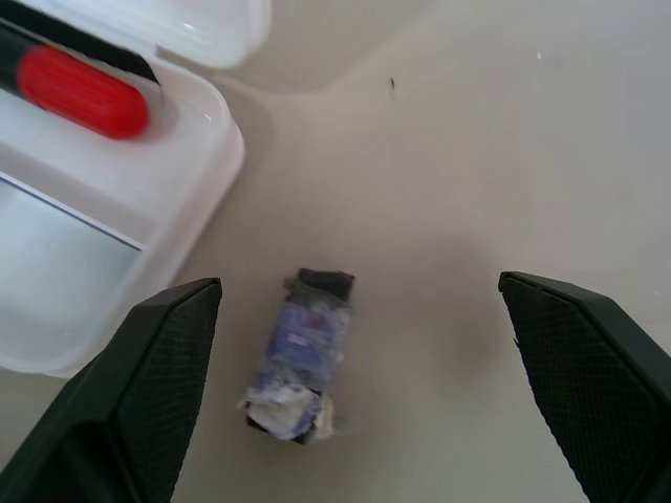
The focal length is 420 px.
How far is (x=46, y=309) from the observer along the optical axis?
115 millimetres

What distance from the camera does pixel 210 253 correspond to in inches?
4.69

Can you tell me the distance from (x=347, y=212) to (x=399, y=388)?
0.051 metres

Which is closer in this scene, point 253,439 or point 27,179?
point 253,439

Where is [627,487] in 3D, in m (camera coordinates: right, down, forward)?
(0.044, 0.035, 0.060)

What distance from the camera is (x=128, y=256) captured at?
0.119 m

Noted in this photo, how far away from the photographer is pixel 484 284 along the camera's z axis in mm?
111

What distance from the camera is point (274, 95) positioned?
135mm

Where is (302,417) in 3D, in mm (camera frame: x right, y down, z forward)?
(-7, 39, 97)

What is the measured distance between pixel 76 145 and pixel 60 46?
32mm

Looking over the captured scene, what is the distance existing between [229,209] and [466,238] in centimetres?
6.9

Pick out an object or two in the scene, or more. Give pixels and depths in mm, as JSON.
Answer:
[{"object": "small dark stub", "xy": [301, 357], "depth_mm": 101}]

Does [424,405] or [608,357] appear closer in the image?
[608,357]

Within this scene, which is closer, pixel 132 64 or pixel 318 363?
pixel 318 363

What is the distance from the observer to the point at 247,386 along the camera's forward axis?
0.354 ft

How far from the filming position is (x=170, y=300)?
0.254ft

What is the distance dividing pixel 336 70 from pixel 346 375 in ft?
0.322

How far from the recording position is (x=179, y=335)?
74mm
